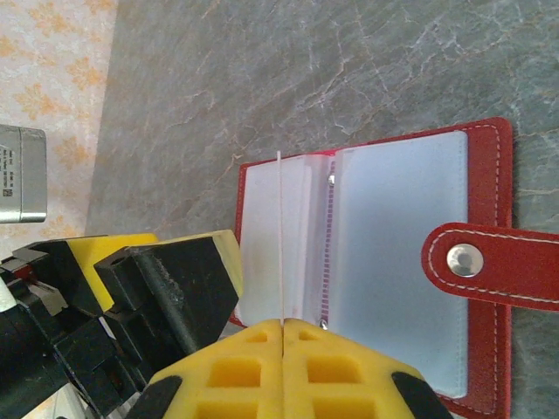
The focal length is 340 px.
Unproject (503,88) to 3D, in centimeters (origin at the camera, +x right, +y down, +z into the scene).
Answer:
(8.0, -4.3, 12.3)

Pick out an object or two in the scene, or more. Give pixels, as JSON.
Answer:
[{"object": "edge-on credit card", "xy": [280, 228]}]

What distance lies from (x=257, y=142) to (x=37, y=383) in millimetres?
172

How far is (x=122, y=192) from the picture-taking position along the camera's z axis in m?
0.445

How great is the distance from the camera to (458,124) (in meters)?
0.133

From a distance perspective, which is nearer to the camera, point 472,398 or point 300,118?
point 472,398

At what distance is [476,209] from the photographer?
0.117 meters

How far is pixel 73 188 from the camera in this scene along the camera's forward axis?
59.7 centimetres

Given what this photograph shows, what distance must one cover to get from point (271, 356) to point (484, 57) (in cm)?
13.2

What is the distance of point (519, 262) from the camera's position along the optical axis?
94 millimetres

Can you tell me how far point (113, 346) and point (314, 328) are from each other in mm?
107

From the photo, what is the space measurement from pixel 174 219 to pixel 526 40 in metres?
0.281

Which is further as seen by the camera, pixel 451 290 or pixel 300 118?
pixel 300 118

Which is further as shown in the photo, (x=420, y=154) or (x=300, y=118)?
(x=300, y=118)

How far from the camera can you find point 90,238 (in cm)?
23.3

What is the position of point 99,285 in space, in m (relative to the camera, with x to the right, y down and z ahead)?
(-0.124, 0.053, 0.229)

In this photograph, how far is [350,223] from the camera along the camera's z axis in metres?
0.153

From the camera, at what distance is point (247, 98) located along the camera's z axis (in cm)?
24.8
